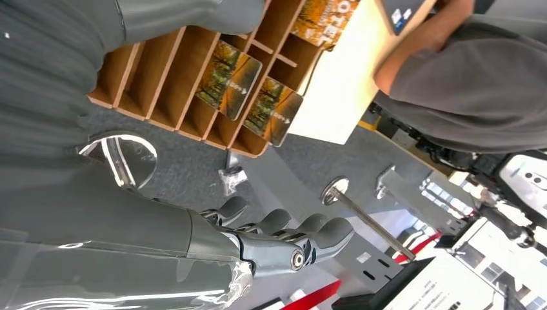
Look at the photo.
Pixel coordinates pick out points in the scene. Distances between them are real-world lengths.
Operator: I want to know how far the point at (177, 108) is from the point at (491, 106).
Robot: 0.617 meters
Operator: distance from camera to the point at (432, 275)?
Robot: 1.136 meters
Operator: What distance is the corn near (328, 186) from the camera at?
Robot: Not in the image
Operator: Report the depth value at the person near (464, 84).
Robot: 0.564 meters
